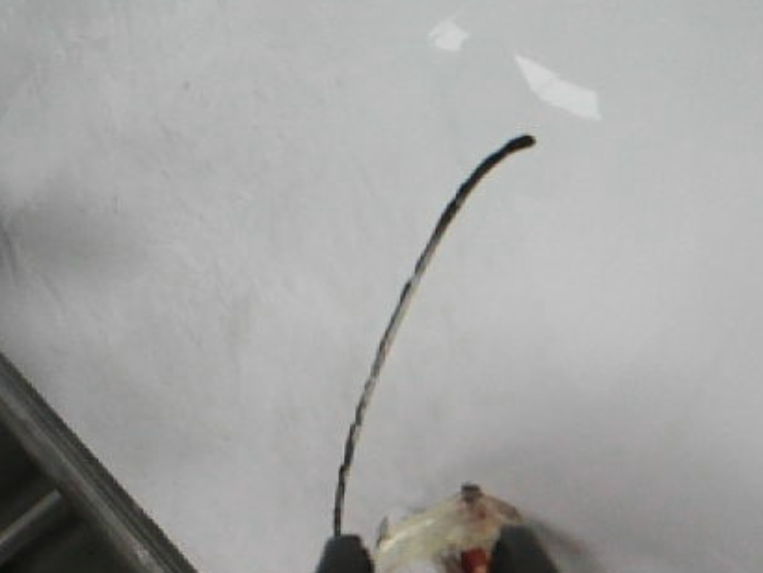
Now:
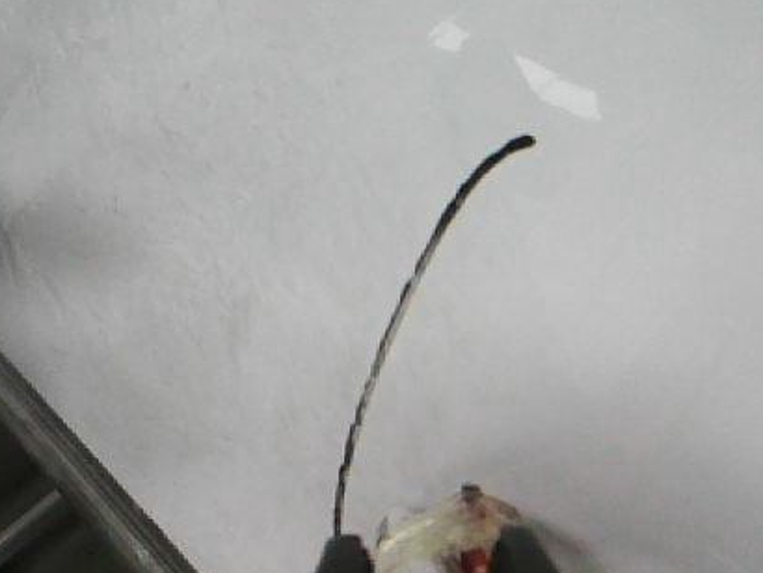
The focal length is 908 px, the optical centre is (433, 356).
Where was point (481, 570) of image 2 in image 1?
on the gripper
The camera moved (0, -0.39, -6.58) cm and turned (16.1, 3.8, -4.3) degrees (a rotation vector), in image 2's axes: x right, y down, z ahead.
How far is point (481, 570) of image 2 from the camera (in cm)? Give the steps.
Same point in image 1: it moves with the camera, so can't triangulate
Depth ≈ 12.0 cm
